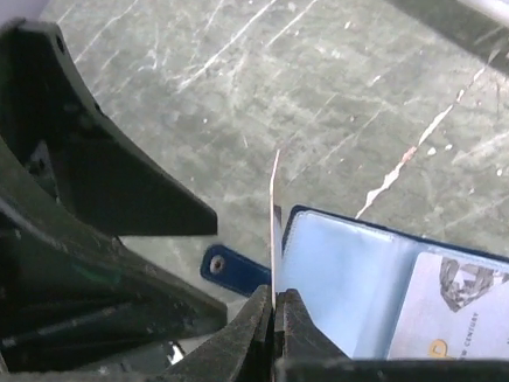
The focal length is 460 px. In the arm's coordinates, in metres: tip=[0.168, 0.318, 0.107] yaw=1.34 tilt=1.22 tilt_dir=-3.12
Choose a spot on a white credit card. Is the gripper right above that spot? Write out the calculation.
White credit card: pixel (465, 310)
Spot straight below the gripper: (387, 315)
Offset right in the image ≈ 0.035 m
Offset up in the image ≈ 0.000 m
Image right, in the arm's axes = (cos(yaw), sin(yaw)) = (cos(1.34), sin(1.34)) = (0.229, 0.973)
Image up, in the arm's axes = (-sin(yaw), cos(yaw)) = (-0.973, 0.229)
Move = offset right × image right + offset up × image up = 0.035 × (0.229, 0.973) + 0.000 × (-0.973, 0.229) = (0.008, 0.034) m
New position = tip + move = (0.168, 0.318) + (0.008, 0.034) = (0.176, 0.352) m
Distance to move = √(0.008² + 0.034²) = 0.035 m
Lined up (within 0.02 m)? 0.035 ≥ 0.02, so no
